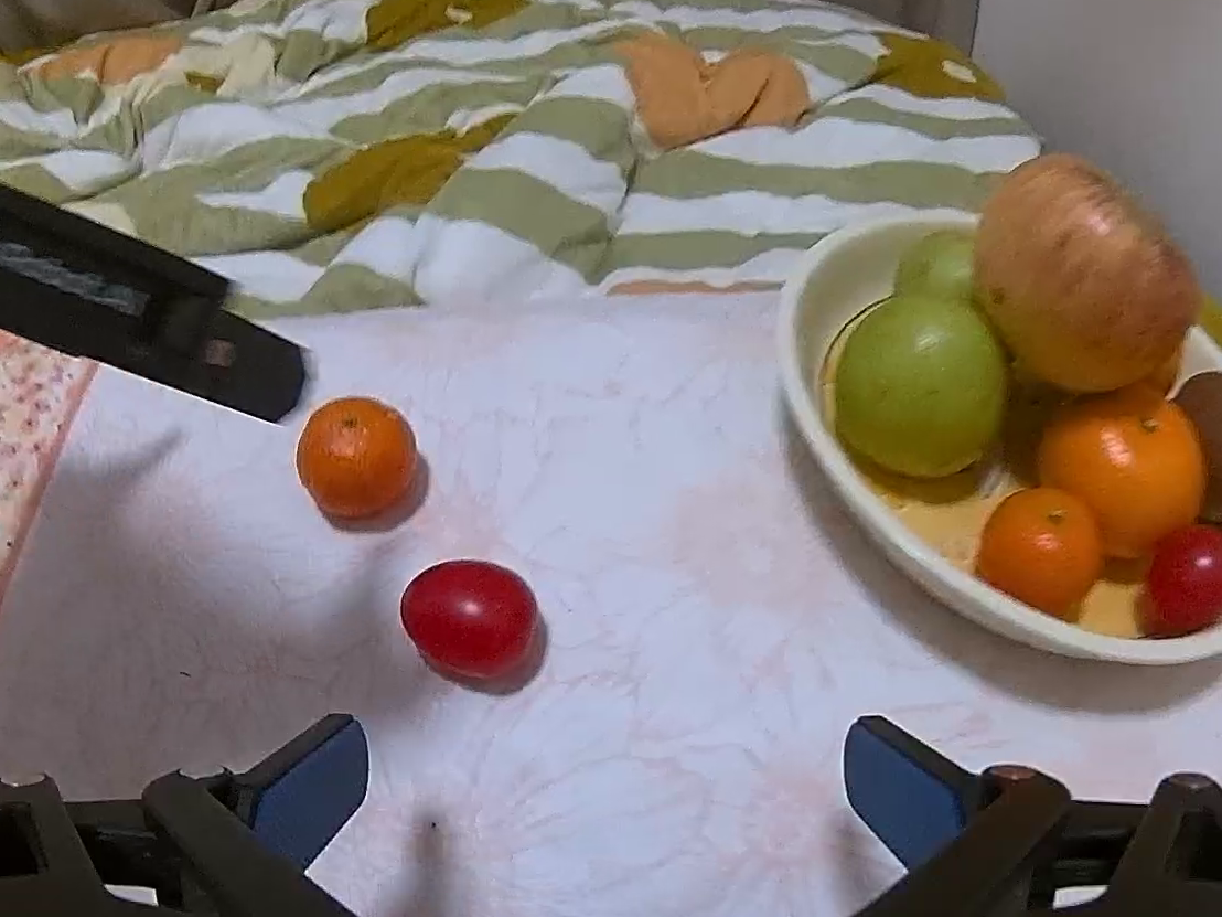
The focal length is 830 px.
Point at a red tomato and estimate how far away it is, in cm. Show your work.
Location: (469, 617)
Edge pixels: (457, 682), (489, 561)
Span in the image = sqrt((489 - 457)^2 + (682 - 561)^2) = 125 px
Actual span: about 3.2 cm
Depth = focal length * actual span / span in the image = 830 * 3.2 / 125 = 21.2 cm
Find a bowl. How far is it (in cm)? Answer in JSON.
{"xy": [810, 381], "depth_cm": 24.5}
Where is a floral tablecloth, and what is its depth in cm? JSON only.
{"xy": [645, 512], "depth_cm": 24.7}
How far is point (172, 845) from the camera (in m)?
0.075
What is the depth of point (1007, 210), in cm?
20.0
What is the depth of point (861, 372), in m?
0.230
